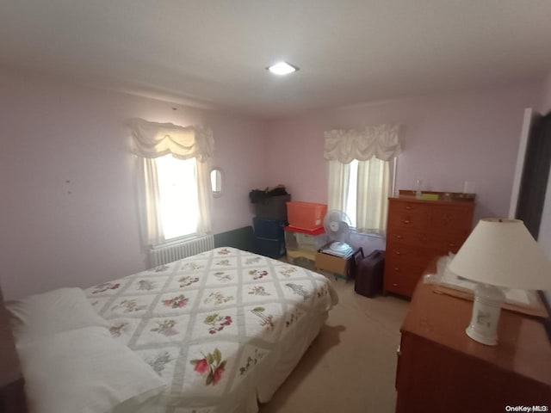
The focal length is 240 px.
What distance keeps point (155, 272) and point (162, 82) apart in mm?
1741

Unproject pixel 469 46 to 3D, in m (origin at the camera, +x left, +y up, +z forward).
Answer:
(-1.24, 1.02, 1.52)

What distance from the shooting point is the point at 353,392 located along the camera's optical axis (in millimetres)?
1646

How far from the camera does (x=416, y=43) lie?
147 centimetres

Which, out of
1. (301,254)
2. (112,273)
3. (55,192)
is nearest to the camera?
(55,192)

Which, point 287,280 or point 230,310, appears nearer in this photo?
point 230,310

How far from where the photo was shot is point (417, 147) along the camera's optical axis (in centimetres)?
279

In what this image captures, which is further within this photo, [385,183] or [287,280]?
[385,183]

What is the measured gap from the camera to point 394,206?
2.64 m

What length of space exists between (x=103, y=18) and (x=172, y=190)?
195 centimetres

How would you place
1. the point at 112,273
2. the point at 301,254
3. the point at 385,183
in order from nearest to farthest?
1. the point at 112,273
2. the point at 385,183
3. the point at 301,254

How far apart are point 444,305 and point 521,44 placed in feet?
5.52

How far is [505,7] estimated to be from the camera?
3.71 feet

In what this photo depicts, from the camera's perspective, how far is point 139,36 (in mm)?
1391

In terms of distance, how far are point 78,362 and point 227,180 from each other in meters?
2.80

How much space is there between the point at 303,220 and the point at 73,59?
2927 mm

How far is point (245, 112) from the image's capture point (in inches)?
135

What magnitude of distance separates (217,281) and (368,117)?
2.70m

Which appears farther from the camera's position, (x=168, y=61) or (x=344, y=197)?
(x=344, y=197)

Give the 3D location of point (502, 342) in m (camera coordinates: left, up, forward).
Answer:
(-1.00, -0.60, 1.05)

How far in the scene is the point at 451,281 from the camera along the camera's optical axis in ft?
5.14

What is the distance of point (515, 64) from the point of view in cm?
181

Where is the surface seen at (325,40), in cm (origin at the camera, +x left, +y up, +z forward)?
(-30, 100, 143)
